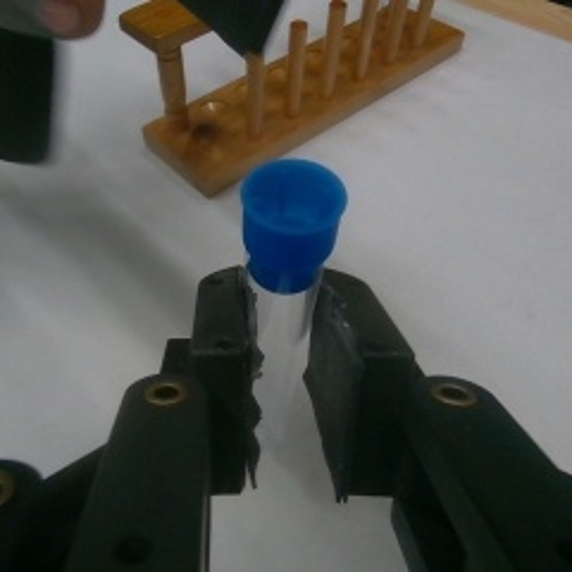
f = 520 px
> will need to grip the blue cap at (x=294, y=191), how wide is it
12 mm.
> Find the depth of the blue cap at (x=294, y=191).
68 mm.
